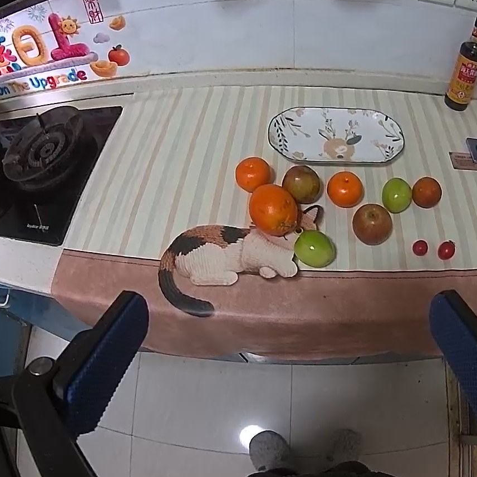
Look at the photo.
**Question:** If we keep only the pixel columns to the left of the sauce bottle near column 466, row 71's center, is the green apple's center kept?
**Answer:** Yes

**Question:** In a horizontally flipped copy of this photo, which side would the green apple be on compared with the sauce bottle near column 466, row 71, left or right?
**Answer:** Right

